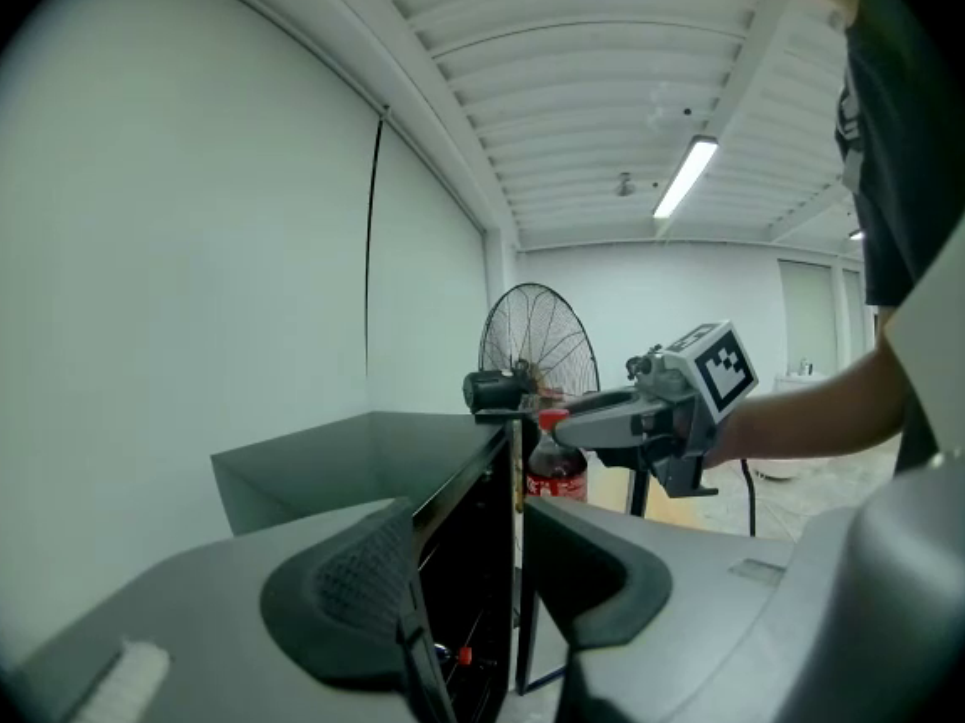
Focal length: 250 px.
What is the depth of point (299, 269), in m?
0.717
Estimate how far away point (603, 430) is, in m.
0.202
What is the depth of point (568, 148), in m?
1.641
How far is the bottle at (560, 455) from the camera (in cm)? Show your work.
Real size ≈ 5.0 cm
Opposite edges: (531, 455), (583, 455)
Size in the image = 583 - 531 = 52 px
Distance from the camera = focal length × real size / size in the image = 250 × 5.0 / 52 = 24.0 cm
